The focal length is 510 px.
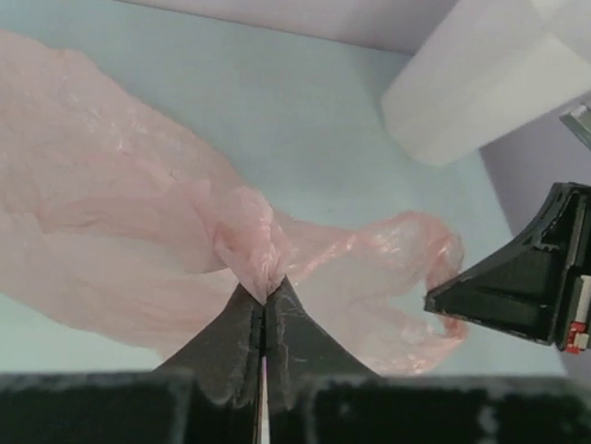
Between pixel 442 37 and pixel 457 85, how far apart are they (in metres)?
0.07

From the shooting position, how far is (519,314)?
344 mm

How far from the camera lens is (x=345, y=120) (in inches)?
31.04

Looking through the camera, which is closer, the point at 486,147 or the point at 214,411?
the point at 214,411

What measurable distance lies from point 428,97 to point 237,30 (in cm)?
29.7

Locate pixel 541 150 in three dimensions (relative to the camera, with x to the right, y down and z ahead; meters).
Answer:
(0.428, -0.125, 0.909)

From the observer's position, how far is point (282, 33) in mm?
798

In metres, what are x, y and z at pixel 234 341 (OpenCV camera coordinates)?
(-0.011, 0.022, 0.092)

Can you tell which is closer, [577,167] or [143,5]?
[143,5]

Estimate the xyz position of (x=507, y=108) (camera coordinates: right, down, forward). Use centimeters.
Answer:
(28.2, -15.1, 69.4)

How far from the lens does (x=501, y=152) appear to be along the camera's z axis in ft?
3.19

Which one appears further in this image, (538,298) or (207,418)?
(538,298)

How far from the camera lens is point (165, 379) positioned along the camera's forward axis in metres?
0.03

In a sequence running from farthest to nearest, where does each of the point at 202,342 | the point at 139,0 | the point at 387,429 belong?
the point at 139,0, the point at 202,342, the point at 387,429

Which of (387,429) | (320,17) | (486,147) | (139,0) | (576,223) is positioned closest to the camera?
(387,429)

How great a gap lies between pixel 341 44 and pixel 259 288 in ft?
2.63

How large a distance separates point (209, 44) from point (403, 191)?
0.36 m

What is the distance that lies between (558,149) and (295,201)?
1.646 feet

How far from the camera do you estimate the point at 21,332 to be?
45.6 cm

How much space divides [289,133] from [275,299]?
2.024 feet

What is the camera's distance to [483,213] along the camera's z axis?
0.87m

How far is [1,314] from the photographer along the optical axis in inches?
17.85

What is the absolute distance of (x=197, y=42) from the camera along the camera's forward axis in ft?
2.31
